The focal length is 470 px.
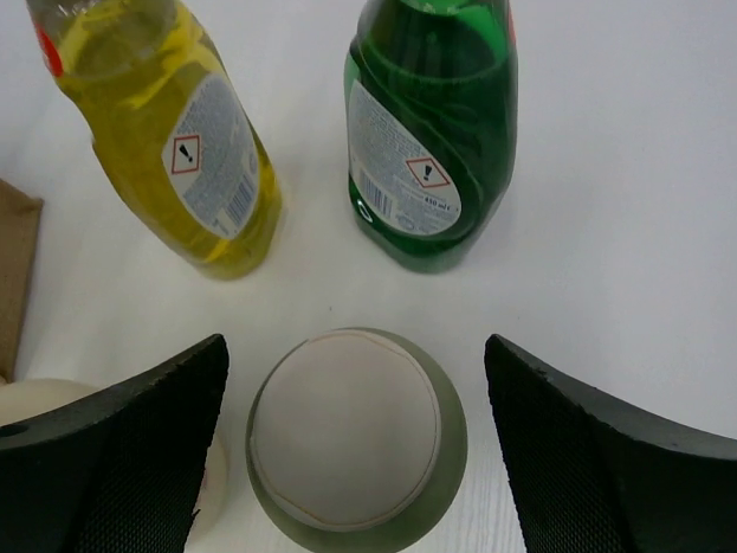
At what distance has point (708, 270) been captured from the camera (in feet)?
0.926

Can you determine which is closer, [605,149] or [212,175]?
[212,175]

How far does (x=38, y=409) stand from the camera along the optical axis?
148 millimetres

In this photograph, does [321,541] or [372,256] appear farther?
[372,256]

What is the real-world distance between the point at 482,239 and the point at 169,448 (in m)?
0.235

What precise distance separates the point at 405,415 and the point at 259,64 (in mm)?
333

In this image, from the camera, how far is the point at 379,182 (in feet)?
0.757

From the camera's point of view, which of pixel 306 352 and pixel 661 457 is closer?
pixel 661 457

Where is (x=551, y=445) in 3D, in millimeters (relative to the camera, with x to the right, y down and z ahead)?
(39, 36, 98)

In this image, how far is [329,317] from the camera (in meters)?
0.283

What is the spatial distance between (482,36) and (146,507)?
154 mm

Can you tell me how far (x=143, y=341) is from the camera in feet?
0.929

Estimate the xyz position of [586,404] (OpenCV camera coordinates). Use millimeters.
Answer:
(43, 25, 92)

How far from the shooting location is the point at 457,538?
0.237 m

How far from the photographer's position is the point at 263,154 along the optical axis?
0.903ft

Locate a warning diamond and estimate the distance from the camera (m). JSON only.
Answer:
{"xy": [186, 153], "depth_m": 0.198}

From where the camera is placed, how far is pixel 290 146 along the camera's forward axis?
33.0cm

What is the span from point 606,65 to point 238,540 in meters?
0.399
